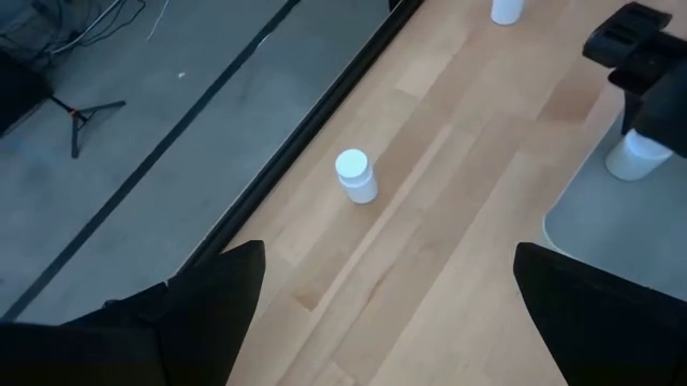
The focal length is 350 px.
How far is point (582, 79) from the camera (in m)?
0.445
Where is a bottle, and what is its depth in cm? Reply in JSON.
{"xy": [354, 167], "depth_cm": 38.2}
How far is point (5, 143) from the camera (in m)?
2.076
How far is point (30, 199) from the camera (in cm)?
183.4
